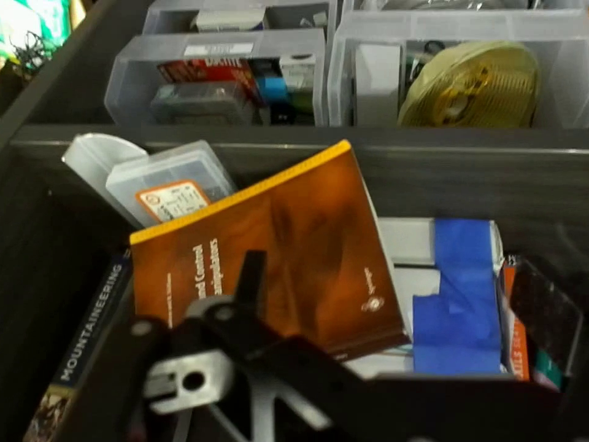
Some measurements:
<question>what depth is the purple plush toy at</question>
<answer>No purple plush toy in view</answer>
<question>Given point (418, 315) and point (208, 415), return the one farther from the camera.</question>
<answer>Point (208, 415)</answer>
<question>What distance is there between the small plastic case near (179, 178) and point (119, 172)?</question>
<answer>Roughly 0.054 metres</answer>
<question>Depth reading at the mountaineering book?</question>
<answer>Roughly 0.503 metres</answer>
